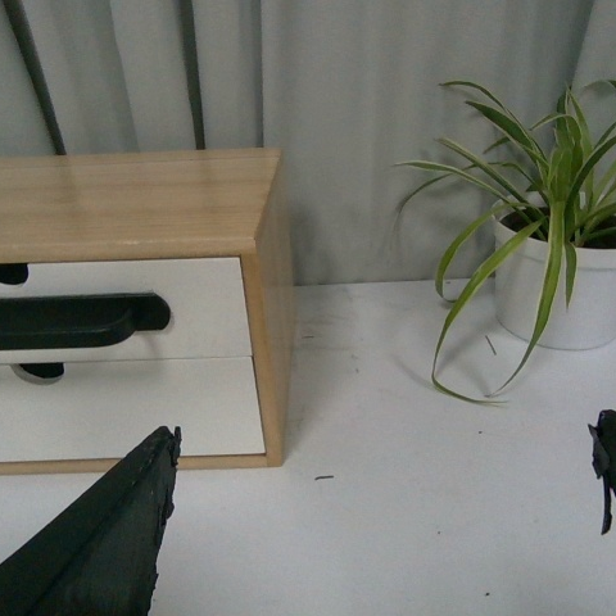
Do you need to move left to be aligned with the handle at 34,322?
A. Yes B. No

A

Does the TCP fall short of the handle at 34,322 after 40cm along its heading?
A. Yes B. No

B

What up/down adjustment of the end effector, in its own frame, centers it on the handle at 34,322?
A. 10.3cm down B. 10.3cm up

A

